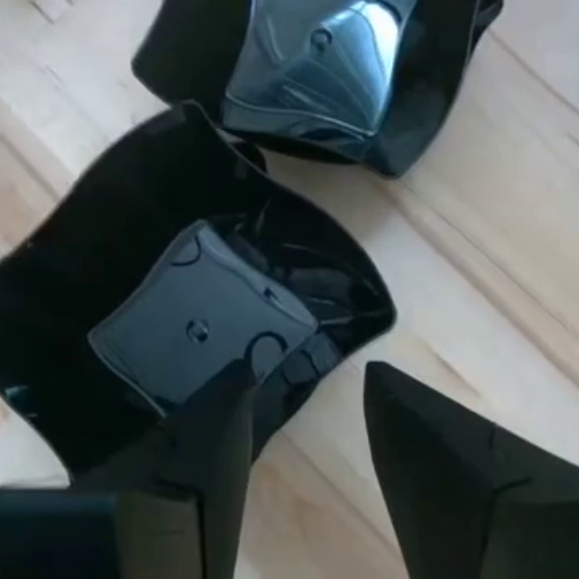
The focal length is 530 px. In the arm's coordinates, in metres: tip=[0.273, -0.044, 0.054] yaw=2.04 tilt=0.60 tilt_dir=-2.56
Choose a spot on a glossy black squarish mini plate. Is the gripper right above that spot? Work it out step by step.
Glossy black squarish mini plate: at (325, 78)
Where the gripper would land: (307, 386)
Gap right in the picture ≈ 0.007 m
Gap up in the picture ≈ 0.093 m
Picture right, in the arm's axes = (cos(yaw), sin(yaw)) = (cos(2.04), sin(2.04)) = (-0.452, 0.892)
Picture up, in the arm's axes = (-sin(yaw), cos(yaw)) = (-0.892, -0.452)
Move = gap right × picture right + gap up × picture up = 0.007 × (-0.452, 0.892) + 0.093 × (-0.892, -0.452) = (-0.086, -0.036) m
Goal = tip + move = (0.273, -0.044) + (-0.086, -0.036) = (0.187, -0.080) m
Length of the move = √((-0.086)² + (-0.036)²) = 0.093 m
Lined up (within 0.02 m)? 0.093 ≥ 0.02, so no
